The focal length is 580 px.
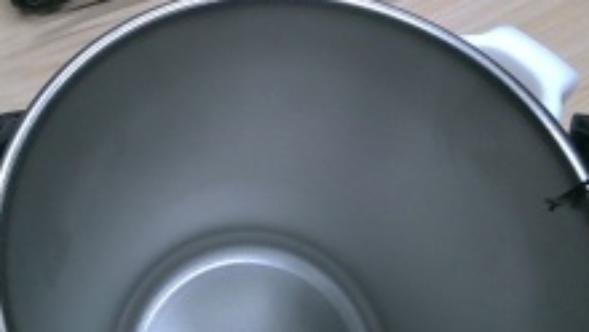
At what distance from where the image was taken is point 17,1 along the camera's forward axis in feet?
0.721

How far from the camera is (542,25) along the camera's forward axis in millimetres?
258

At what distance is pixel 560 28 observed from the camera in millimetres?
259

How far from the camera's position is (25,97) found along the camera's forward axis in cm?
20.3

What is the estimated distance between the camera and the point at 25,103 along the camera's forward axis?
20.2 cm

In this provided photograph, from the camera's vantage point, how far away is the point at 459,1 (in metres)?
0.260

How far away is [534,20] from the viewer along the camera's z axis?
0.260 meters

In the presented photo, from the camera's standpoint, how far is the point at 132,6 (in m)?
0.233
